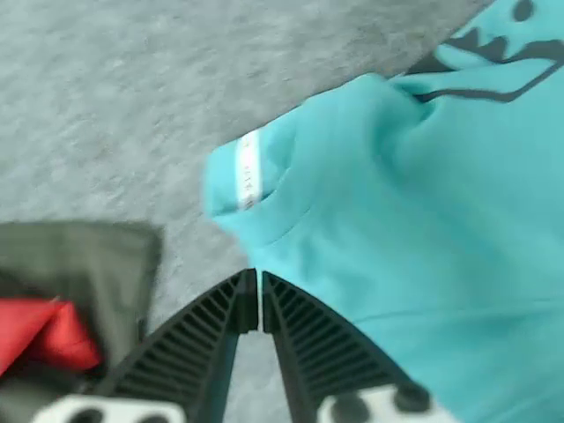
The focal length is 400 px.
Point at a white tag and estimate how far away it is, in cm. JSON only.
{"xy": [250, 173], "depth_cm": 20.3}
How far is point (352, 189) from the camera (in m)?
0.20
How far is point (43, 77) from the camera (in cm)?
25.6
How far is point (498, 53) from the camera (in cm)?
19.4
